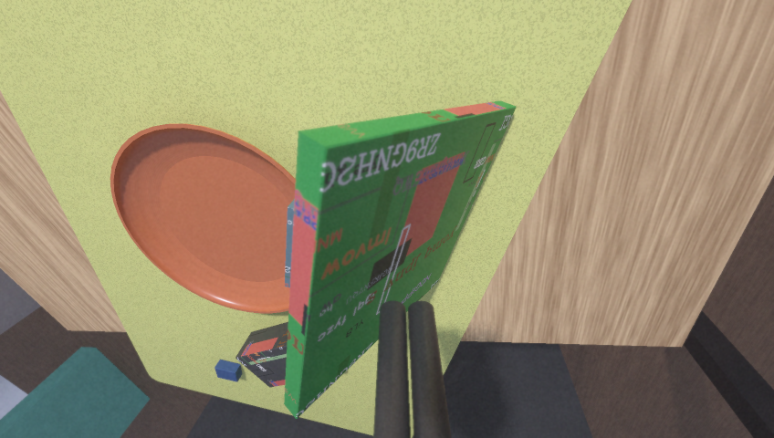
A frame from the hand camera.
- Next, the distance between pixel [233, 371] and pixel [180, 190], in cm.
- 27 cm.
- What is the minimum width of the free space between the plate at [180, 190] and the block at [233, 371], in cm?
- 14 cm.
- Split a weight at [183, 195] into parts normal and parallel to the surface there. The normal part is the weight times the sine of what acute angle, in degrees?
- 90 deg.
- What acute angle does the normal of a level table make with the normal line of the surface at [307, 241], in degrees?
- 30 deg.
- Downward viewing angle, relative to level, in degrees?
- 56 deg.
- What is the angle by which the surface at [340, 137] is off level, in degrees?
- 90 deg.
